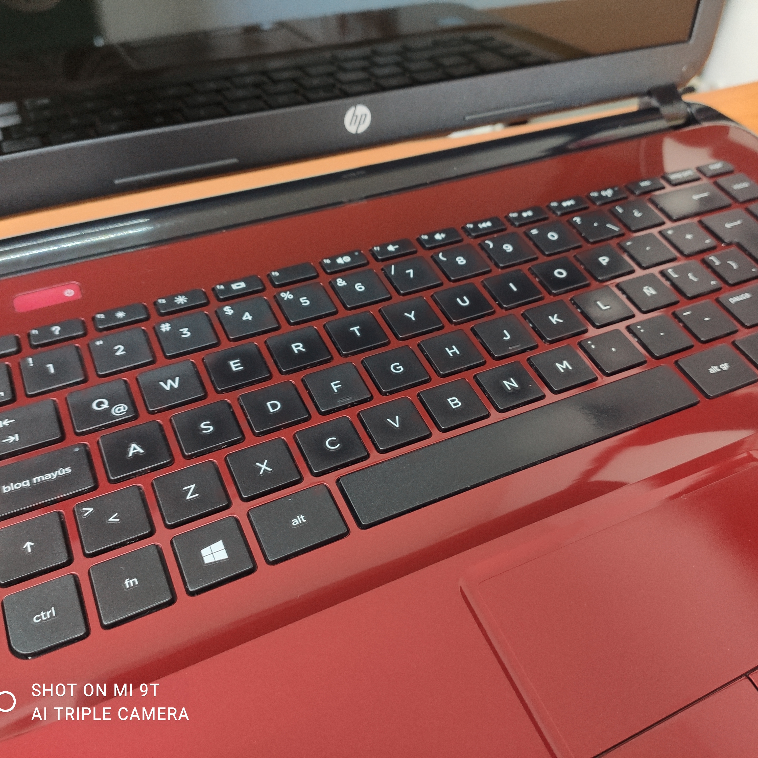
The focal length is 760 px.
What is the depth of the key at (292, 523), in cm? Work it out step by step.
Edge pixels: (257, 538), (337, 507)
Physical size ≈ 2.1 cm
Size in the image = sqrt((337 - 257)^2 + (538 - 507)^2) = 86 px
Distance from the camera = focal length * physical size / size in the image = 760 * 2.1 / 86 = 18.6 cm
